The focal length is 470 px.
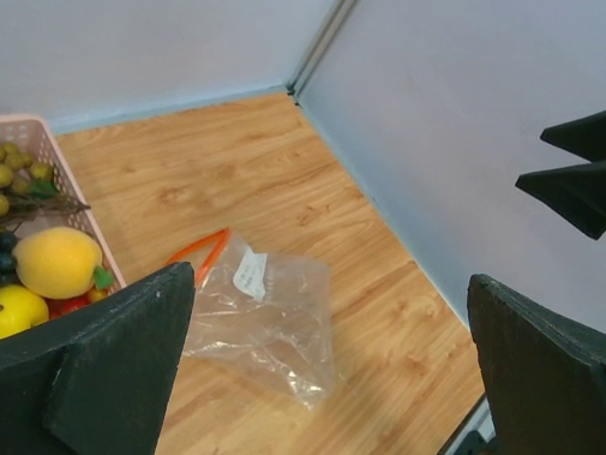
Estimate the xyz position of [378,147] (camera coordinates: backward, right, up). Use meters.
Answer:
(-0.964, 0.158, 0.167)

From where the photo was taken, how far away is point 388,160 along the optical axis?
0.960 m

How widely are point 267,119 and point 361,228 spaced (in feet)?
0.942

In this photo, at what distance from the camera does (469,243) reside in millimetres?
892

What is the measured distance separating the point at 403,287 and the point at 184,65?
21.41 inches

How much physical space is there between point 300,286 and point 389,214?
1.275ft

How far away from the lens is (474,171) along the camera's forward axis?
0.833 metres

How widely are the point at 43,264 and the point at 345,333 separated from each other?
0.438m

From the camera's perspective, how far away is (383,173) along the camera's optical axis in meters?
0.979

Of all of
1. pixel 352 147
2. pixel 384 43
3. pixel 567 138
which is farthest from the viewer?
pixel 352 147

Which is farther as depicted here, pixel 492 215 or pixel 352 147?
pixel 352 147

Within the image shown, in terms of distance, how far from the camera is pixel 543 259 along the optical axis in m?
0.800

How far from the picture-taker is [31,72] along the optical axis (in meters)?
0.618

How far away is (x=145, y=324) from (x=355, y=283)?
713mm

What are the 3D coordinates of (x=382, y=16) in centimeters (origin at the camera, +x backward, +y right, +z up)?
(-85.6, 14.8, 39.4)

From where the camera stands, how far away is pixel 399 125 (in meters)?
0.913

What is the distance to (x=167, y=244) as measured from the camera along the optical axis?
69.5 centimetres

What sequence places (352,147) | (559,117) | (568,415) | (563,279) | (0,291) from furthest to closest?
(352,147) → (563,279) → (559,117) → (0,291) → (568,415)

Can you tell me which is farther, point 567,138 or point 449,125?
point 449,125

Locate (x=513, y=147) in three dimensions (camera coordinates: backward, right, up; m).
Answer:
(-0.770, 0.356, 0.136)

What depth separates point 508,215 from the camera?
32.18 inches

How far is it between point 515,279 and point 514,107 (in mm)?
315

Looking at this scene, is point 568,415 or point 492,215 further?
point 492,215
